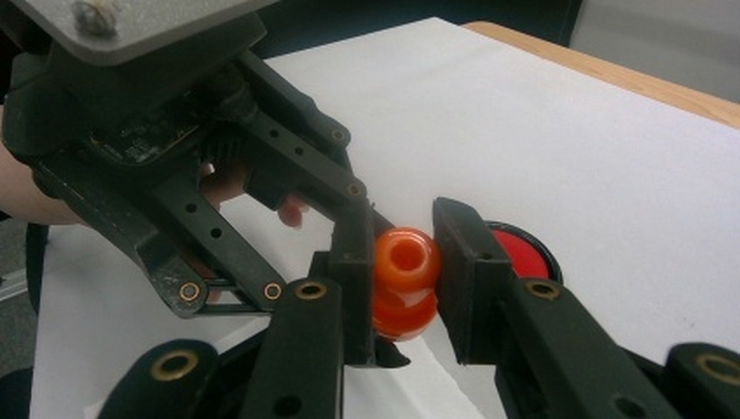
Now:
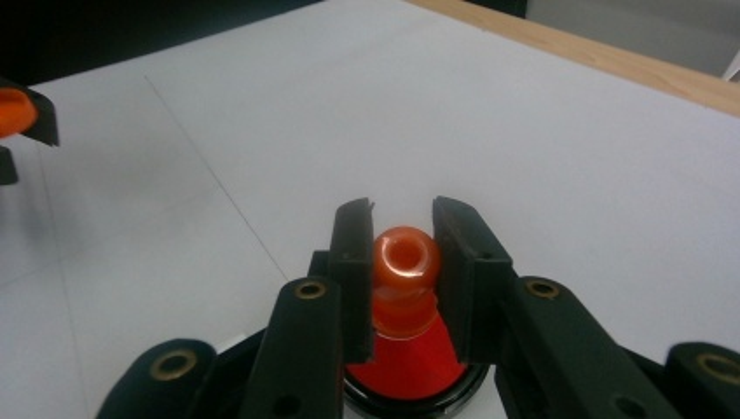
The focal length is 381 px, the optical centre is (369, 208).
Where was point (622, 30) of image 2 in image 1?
[667, 65]
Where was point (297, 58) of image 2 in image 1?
[382, 73]
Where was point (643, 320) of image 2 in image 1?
[679, 283]
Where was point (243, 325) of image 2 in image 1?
hidden
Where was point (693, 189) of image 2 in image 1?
[727, 195]
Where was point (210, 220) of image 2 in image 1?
hidden
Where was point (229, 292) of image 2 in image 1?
hidden
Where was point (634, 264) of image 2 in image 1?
[673, 245]
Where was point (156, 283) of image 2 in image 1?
[295, 232]
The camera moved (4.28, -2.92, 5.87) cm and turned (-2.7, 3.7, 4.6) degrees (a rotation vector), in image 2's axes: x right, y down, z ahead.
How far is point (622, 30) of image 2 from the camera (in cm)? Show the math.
Match in image 1: (667, 65)
Lens distortion: small
Without the rotation = (667, 65) rotated by (2.7, -3.7, -4.6) degrees = (622, 29)
Parallax in y = 29 - 30 = -1 px, too small to triangulate
Depth by eye: about 132.1 cm
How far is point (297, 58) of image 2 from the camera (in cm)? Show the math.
Match in image 1: (382, 73)
Lens distortion: small
Without the rotation = (382, 73) rotated by (2.7, -3.7, -4.6) degrees = (346, 53)
Parallax in x = 346 - 297 = 49 px
Pixels from centre = 346 - 369 = -23 px
Depth = (focal length * move right - pixels from centre * move ahead) / parallax = (381 * 4.28 - (-23) * 5.87) / 49 = (1630.68 - (-135.01)) / 49 = 1765.69 / 49 = 36.0 cm
